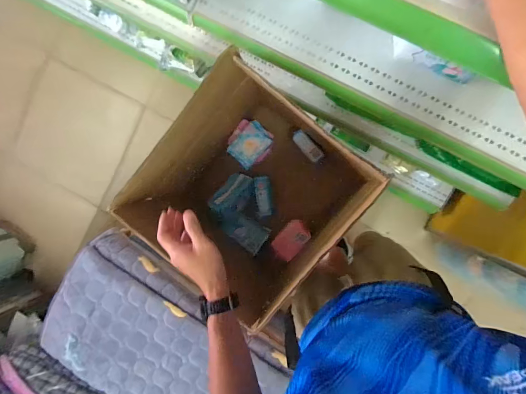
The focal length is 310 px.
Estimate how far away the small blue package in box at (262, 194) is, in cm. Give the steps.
Opposite edges: (261, 176), (266, 217)
Physical size ≈ 13.1 cm
Size in pixels = √((266 − 261)² + (217 − 176)²) = 41 px
Distance = focal length × physical size ÷ size in pixels = 310 × 13.1 ÷ 41 = 99.0 cm
